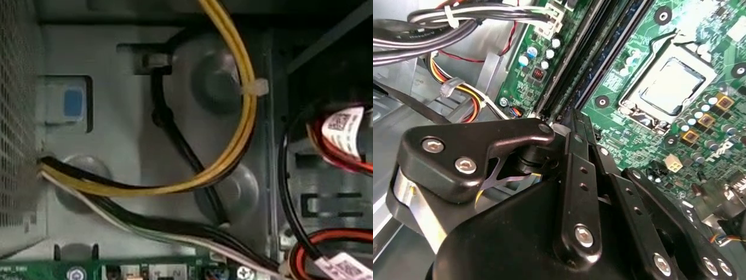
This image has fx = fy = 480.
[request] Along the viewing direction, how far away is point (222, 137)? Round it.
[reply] The camera sees point (222, 137) at a depth of 23cm.
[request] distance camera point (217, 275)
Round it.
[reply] The distance between the lens and point (217, 275) is 20cm.
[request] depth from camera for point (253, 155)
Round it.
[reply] Point (253, 155) sits 23cm from the camera.
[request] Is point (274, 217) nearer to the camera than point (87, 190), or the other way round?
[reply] Checking point (87, 190) against point (274, 217), the one with less depth is point (87, 190).
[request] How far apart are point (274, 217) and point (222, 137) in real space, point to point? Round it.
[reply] The straight-line distance between point (274, 217) and point (222, 137) is 4cm.
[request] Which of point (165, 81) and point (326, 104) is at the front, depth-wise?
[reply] Looking at point (165, 81) and point (326, 104), what sits nearer the lens is point (326, 104).
